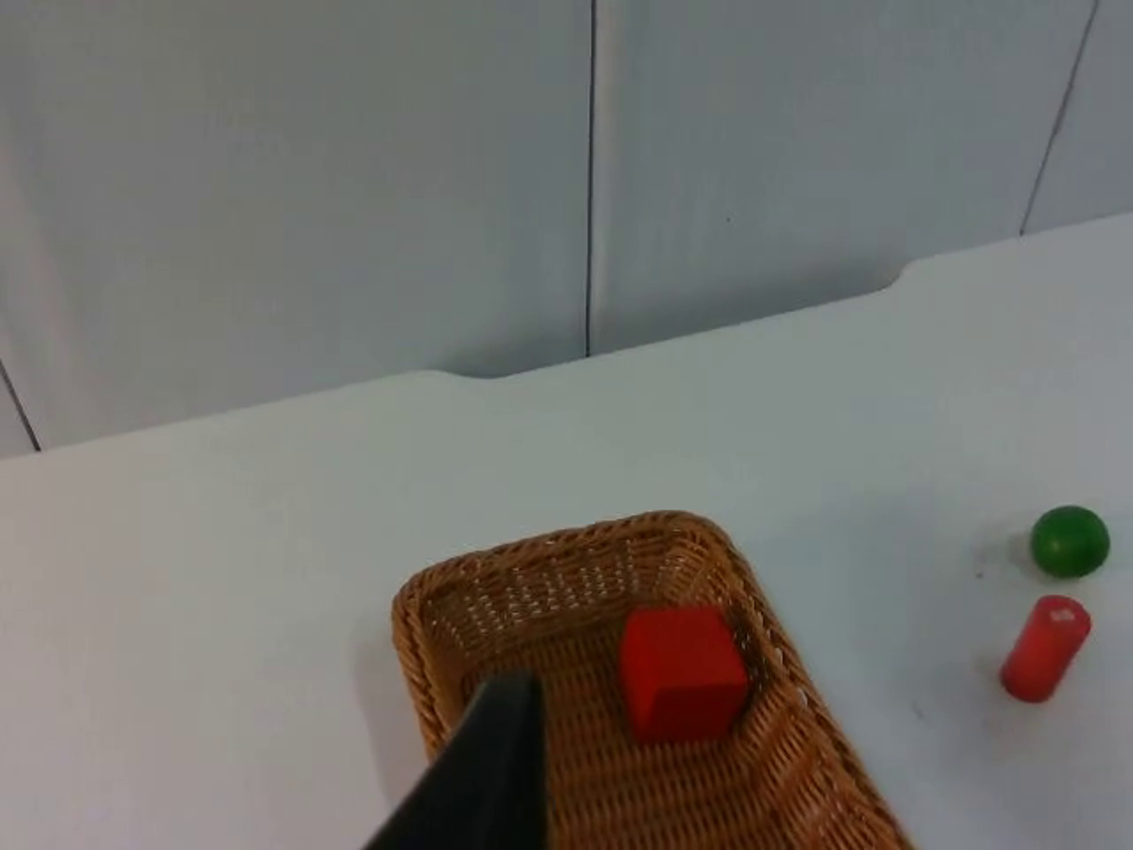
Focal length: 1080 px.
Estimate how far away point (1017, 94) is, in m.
0.830
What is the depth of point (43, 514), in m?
0.687
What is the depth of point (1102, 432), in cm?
76.0
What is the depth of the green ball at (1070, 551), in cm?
63.6
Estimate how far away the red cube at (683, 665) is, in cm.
53.6
